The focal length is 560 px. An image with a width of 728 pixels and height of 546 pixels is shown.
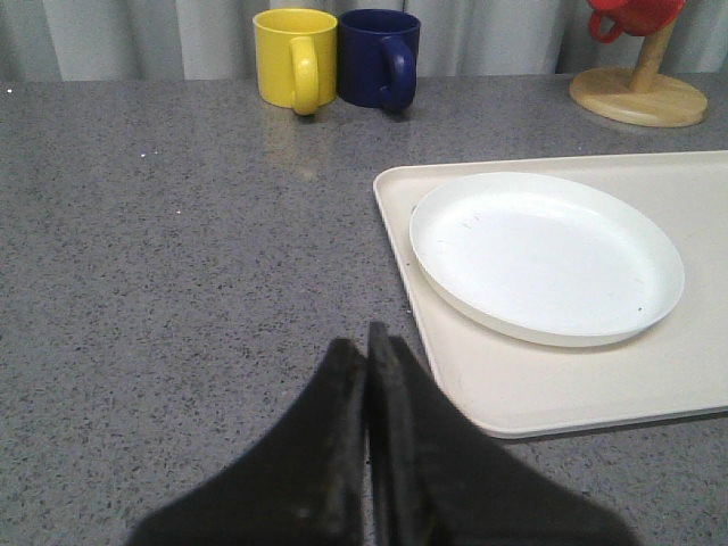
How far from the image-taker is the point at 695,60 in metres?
0.730

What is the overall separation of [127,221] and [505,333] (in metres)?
0.289

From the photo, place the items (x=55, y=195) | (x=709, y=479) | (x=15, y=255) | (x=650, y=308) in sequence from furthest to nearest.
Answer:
(x=55, y=195) > (x=15, y=255) > (x=650, y=308) > (x=709, y=479)

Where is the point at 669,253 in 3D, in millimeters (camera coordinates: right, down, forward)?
(213, 4, 393)

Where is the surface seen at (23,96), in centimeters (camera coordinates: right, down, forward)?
(-36.4, -16.2, 60.0)

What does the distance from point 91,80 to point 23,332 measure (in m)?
0.416

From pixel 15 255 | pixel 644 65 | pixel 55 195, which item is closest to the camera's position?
pixel 15 255

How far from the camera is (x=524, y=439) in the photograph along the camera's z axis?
0.289 meters

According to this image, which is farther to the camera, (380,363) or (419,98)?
(419,98)

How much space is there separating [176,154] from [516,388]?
14.40 inches

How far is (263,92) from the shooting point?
614mm

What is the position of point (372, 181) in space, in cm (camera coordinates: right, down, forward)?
(0.7, -5.8, 48.9)

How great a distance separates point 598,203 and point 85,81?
1.830ft

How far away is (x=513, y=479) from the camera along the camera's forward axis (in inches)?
2.68

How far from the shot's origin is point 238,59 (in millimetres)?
663

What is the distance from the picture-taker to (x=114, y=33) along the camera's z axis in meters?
0.631

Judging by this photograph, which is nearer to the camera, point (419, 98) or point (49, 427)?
point (49, 427)

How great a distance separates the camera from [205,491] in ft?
0.211

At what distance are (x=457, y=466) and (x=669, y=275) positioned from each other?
36.4 centimetres

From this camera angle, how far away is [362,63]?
585 millimetres

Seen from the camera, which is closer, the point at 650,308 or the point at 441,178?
the point at 650,308

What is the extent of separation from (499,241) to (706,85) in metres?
0.474

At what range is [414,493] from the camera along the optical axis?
0.231ft
